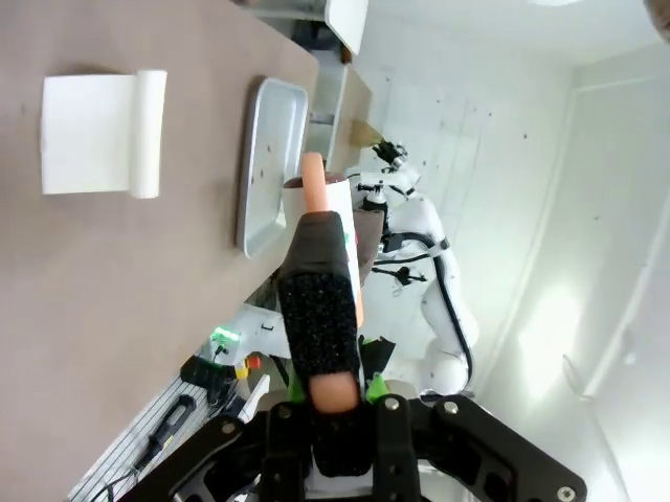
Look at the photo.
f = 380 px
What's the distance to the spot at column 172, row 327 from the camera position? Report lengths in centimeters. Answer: ~54.9 cm
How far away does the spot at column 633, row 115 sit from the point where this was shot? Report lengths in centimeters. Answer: ~193.6 cm
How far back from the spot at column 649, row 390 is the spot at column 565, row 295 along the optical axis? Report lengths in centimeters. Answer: ~129.0 cm
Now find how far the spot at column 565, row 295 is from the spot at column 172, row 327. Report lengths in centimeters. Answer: ~303.2 cm
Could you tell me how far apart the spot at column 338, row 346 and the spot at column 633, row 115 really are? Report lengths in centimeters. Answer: ~296.9 cm
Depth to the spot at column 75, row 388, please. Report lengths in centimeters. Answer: ~33.8 cm
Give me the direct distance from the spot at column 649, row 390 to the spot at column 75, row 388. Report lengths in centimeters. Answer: ~226.4 cm
